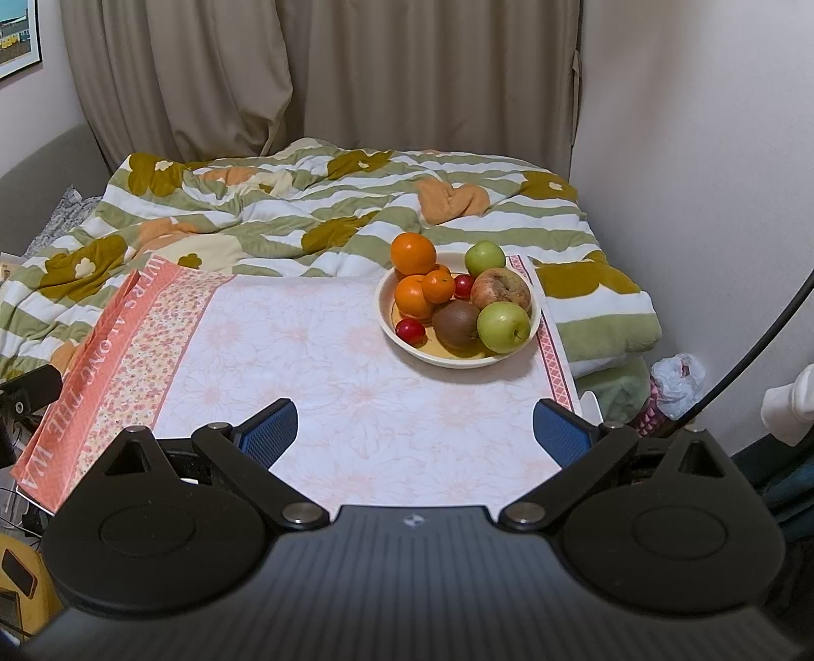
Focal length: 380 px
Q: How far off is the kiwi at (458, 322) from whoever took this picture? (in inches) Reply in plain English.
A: Looking through the camera, the kiwi at (458, 322) is about 16.2 inches away.
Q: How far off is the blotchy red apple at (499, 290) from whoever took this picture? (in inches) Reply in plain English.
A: Looking through the camera, the blotchy red apple at (499, 290) is about 16.5 inches away.
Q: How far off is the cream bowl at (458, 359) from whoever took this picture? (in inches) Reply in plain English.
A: Looking through the camera, the cream bowl at (458, 359) is about 16.7 inches away.
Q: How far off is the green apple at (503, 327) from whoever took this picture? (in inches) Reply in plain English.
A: Looking through the camera, the green apple at (503, 327) is about 14.6 inches away.
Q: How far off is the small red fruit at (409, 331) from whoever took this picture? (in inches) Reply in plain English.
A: Looking through the camera, the small red fruit at (409, 331) is about 16.8 inches away.
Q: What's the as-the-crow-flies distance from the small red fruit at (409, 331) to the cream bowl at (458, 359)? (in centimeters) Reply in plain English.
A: A string stretched from the small red fruit at (409, 331) to the cream bowl at (458, 359) would measure 6.3 centimeters.
